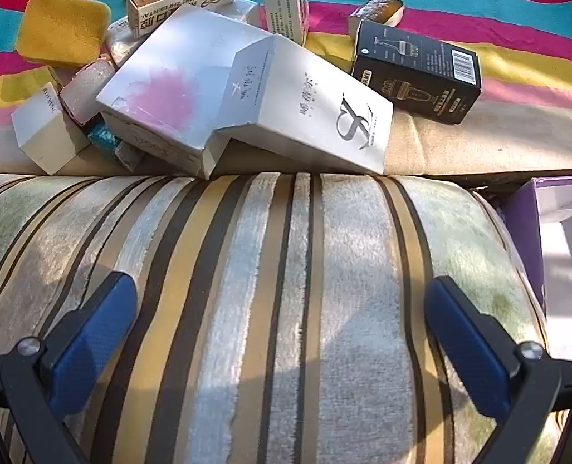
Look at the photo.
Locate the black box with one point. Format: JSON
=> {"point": [418, 74]}
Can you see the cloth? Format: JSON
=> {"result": true}
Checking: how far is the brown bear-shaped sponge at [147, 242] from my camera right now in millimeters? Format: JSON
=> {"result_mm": null}
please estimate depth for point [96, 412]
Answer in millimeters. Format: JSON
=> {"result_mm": 78}
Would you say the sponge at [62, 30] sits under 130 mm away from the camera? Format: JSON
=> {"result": false}
